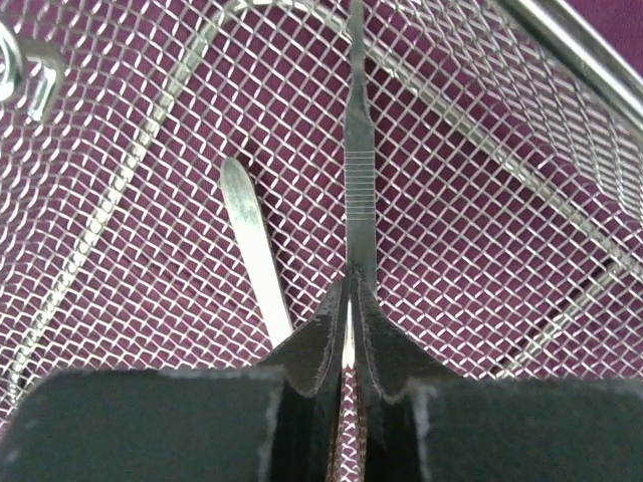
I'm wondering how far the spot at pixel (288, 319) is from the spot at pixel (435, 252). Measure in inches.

About 2.3 in.

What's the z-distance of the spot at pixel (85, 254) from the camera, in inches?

6.5 in.

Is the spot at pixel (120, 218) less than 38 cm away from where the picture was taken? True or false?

True.

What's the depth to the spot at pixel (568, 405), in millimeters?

Roughly 31 mm.

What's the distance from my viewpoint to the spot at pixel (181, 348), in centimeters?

The spot at pixel (181, 348) sits about 17.4 cm away.

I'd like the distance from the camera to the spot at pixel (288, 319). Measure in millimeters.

164 mm from the camera.

